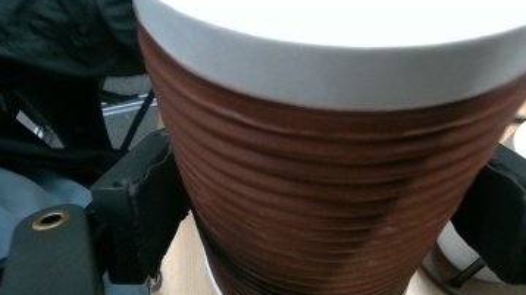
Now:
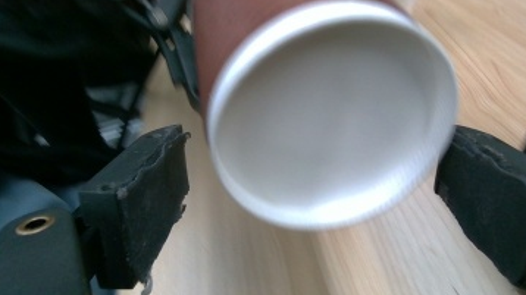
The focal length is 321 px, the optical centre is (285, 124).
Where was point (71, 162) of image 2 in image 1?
[103, 166]
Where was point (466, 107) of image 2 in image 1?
hidden
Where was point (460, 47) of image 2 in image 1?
hidden
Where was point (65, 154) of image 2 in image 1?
[98, 160]
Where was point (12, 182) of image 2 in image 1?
[60, 183]
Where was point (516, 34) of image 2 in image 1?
hidden
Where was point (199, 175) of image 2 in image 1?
hidden
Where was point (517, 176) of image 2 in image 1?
on the gripper
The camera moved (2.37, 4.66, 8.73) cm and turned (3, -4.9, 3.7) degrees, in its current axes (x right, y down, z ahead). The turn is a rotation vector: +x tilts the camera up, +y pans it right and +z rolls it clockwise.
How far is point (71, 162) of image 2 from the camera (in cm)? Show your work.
Same point in image 1: (103, 166)
Lens distortion: small
Without the rotation = (103, 166) rotated by (-3, 4.9, -3.7) degrees = (140, 191)
Shift in x = 140 - 71 = 69 px
Pixels from centre = 140 - 285 = -145 px
Depth = (focal length * move right - pixels from centre * move ahead) / shift = (321 * 2.37 - (-145) * 8.73) / 69 = (760.77 - (-1265.85)) / 69 = 2026.62 / 69 = 29.4 cm
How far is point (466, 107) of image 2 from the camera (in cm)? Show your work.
Same point in image 1: hidden, so can't triangulate
Depth by eye ≈ 27.0 cm
